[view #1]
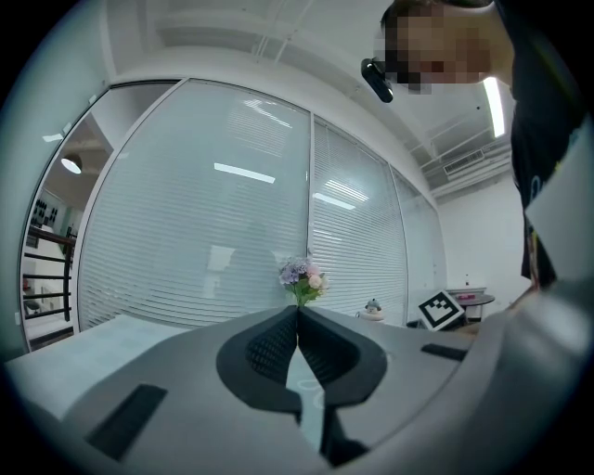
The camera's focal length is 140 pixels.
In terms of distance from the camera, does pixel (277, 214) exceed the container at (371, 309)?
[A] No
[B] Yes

B

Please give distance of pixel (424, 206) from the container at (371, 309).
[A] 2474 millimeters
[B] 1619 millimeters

A

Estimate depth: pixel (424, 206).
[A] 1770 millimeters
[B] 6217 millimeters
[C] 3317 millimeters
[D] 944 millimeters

A

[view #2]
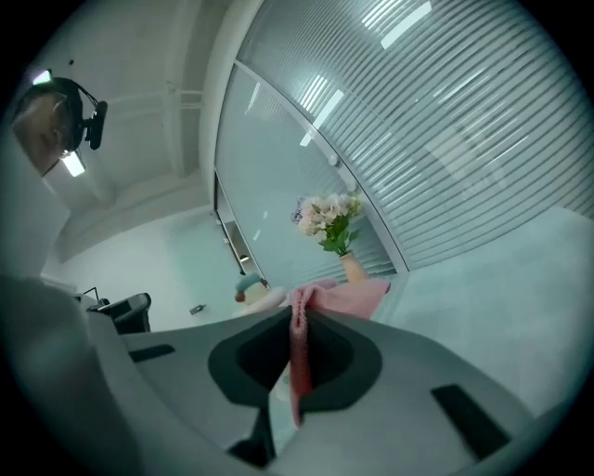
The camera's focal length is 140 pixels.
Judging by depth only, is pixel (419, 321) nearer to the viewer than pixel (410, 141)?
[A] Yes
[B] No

A

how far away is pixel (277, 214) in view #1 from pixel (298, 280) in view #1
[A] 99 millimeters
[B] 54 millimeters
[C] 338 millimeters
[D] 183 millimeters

C

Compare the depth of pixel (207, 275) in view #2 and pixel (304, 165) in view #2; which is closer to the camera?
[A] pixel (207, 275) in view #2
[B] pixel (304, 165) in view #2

B

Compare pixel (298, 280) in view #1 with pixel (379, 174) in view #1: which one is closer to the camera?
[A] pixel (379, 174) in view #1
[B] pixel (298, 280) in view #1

B

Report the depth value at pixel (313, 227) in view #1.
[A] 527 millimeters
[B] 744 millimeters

B

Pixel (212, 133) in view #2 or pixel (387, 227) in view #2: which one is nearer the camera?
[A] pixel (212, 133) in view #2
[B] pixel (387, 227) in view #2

B

